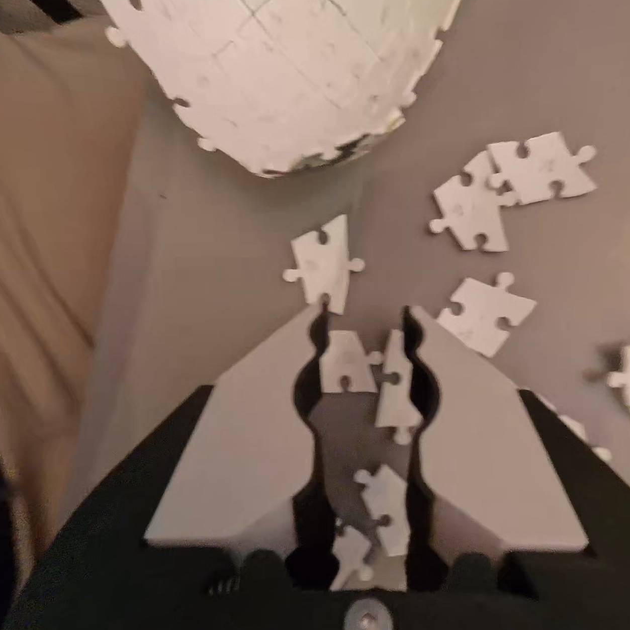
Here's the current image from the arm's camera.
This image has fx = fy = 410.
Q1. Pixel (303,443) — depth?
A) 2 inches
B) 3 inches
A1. B

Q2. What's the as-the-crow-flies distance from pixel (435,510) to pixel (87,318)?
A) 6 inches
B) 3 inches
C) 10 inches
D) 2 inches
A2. C

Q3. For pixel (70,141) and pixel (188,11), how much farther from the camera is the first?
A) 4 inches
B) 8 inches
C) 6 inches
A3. A

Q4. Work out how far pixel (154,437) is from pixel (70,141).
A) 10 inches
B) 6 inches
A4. A

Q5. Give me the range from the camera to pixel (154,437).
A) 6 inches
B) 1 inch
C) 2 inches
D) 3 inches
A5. D

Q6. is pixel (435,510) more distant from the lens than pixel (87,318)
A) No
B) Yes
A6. A

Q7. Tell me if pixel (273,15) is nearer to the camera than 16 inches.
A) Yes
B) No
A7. A

